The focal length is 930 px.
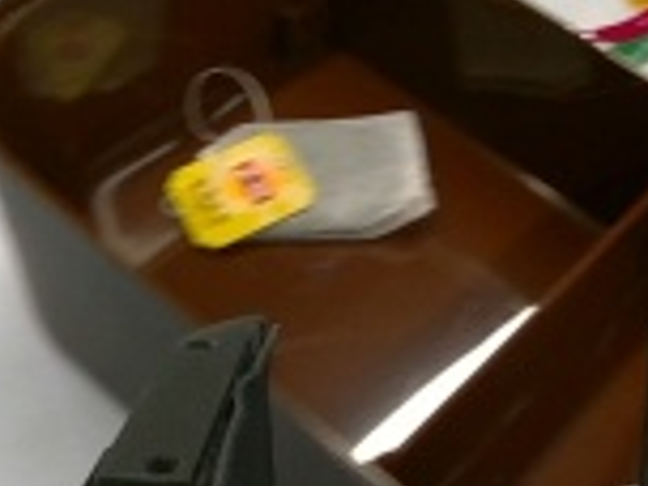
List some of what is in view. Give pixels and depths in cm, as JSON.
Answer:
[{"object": "yellow tag", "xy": [300, 181], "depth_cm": 24.0}]

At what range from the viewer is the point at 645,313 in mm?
229

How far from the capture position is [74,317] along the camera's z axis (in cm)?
19.4

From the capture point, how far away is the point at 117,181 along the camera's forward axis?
0.247 metres

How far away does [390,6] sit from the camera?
262 millimetres

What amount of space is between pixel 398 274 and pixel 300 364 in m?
0.037

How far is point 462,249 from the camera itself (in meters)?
0.240

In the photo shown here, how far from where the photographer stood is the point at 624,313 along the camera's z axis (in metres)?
0.226

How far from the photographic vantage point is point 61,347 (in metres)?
0.216

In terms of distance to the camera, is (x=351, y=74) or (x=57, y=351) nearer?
(x=57, y=351)

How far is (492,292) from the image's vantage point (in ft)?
0.759

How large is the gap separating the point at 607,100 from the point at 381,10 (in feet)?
0.236

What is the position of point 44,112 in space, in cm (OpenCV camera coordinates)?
(-6.4, -2.9, 22.3)

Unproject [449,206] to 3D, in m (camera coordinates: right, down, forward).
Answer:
(0.034, -0.009, 0.249)

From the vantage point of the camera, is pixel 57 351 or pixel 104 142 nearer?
pixel 57 351

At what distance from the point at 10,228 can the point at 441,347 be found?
3.91 inches

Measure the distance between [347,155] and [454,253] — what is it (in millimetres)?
38

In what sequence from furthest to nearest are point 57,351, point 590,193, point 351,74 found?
point 351,74 > point 590,193 > point 57,351
